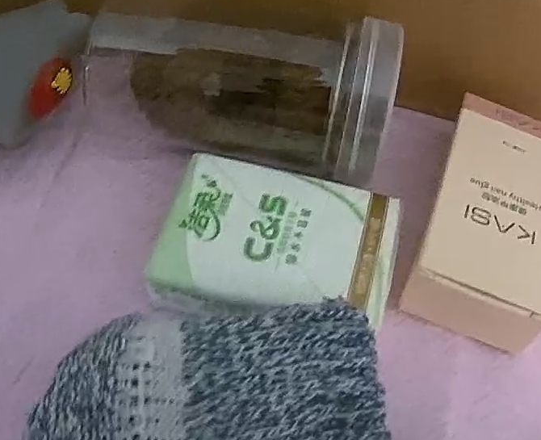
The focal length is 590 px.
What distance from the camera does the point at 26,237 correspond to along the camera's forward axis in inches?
7.00

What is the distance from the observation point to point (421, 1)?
174 mm

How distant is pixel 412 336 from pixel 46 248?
112 millimetres

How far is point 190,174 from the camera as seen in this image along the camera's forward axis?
172 millimetres

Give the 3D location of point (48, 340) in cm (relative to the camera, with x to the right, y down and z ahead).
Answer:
(-6.2, 3.2, 15.8)

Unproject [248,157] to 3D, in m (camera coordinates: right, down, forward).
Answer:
(-0.007, -0.019, 0.180)

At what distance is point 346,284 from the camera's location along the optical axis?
0.501ft

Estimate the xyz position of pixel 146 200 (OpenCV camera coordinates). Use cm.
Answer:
(-3.9, -0.7, 18.8)

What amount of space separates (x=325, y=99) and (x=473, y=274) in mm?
62

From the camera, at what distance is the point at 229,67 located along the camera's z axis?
170 mm

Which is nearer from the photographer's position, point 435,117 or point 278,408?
point 278,408

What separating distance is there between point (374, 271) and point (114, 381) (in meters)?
0.07

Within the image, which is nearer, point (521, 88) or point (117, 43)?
point (117, 43)

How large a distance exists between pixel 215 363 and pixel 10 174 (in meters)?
0.12

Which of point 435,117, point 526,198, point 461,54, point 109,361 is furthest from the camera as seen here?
point 435,117

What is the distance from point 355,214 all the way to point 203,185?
0.04 metres

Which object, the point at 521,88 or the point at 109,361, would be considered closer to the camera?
the point at 109,361

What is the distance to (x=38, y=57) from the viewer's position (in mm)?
177

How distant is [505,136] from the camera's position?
0.593 feet

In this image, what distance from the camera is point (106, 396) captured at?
0.11m

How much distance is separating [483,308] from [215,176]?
82 millimetres

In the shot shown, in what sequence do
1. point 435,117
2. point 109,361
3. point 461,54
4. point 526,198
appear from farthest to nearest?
point 435,117, point 461,54, point 526,198, point 109,361

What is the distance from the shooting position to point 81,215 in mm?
184
